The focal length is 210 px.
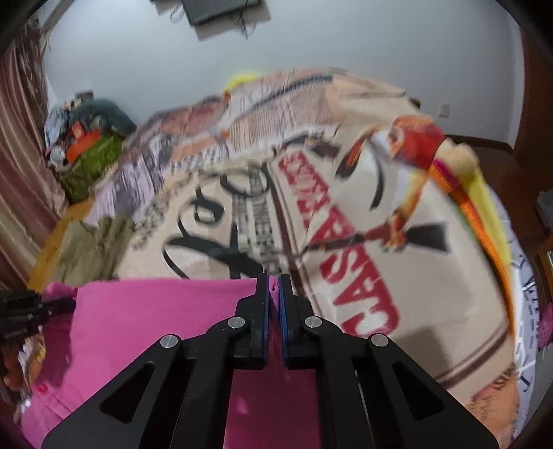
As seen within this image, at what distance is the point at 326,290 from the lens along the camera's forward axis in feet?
0.477

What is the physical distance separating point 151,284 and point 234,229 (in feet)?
0.265

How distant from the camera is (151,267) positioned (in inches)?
6.51

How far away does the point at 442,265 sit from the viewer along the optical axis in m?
0.092

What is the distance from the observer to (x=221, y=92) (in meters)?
1.069

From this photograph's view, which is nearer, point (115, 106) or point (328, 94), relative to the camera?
point (328, 94)

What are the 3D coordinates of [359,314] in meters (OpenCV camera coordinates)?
(0.059, 0.055, 0.124)

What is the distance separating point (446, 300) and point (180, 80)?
4.829ft

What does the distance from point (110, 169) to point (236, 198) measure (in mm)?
996

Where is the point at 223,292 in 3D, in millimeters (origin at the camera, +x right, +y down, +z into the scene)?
(-31, 42, 136)

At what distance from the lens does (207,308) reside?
12.9cm

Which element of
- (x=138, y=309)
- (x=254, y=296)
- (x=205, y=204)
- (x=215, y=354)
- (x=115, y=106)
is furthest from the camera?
(x=115, y=106)

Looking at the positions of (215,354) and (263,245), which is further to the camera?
(263,245)

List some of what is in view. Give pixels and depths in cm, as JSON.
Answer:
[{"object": "pink pants", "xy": [155, 320], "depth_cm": 12.5}]

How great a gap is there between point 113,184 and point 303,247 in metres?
0.526

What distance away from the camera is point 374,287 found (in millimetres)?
125

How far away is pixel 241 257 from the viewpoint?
0.513 feet

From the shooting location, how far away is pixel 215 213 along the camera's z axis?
185 millimetres
